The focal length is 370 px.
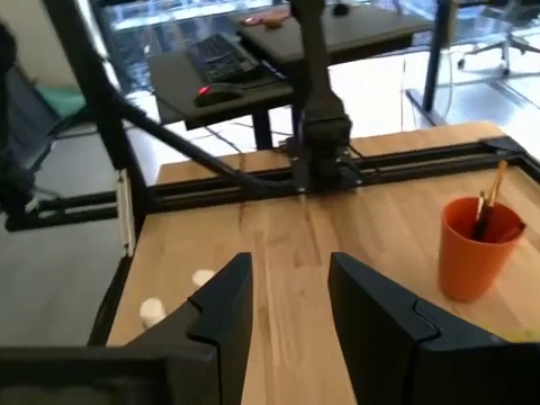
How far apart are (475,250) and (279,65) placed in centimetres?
73.1

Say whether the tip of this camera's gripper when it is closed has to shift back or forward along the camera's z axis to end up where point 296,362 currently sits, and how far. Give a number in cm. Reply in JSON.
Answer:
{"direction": "forward", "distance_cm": 33.2}

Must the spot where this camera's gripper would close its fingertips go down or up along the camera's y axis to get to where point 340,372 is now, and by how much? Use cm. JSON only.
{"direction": "down", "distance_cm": 18.1}

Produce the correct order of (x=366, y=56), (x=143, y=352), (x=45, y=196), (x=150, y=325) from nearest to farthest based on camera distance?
1. (x=143, y=352)
2. (x=150, y=325)
3. (x=45, y=196)
4. (x=366, y=56)

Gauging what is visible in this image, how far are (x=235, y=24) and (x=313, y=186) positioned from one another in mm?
855

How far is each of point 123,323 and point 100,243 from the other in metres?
1.584

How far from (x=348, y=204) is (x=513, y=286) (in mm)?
277

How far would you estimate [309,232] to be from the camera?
0.619m

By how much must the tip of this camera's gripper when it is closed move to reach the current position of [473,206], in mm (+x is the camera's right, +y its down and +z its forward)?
(249, -13, 357)

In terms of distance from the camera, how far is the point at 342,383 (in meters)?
0.417

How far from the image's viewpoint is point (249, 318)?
0.091 meters

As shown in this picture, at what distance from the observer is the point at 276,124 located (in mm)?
1480

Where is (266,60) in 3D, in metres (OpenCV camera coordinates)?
(-0.012, -0.411, 1.050)

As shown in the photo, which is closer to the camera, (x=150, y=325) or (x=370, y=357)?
(x=370, y=357)

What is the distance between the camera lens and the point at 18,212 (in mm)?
695

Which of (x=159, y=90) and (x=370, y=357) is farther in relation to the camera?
(x=159, y=90)

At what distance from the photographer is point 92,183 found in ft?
8.009

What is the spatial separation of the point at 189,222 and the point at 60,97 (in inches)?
126.06

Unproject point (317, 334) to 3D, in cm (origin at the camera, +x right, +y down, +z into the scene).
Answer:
(6.1, 16.9, 46.8)

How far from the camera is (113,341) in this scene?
49.2 cm

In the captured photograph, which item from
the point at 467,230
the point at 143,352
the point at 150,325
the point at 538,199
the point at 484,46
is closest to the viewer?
the point at 143,352

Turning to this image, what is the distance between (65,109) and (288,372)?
344.4 centimetres

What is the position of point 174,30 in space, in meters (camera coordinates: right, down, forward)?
(-0.881, -1.589, 3.336)

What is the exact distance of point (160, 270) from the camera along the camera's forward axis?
0.586 metres

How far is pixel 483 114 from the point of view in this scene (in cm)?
259.2

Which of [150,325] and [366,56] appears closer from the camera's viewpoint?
[150,325]

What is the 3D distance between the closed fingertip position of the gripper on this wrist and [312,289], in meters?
0.433
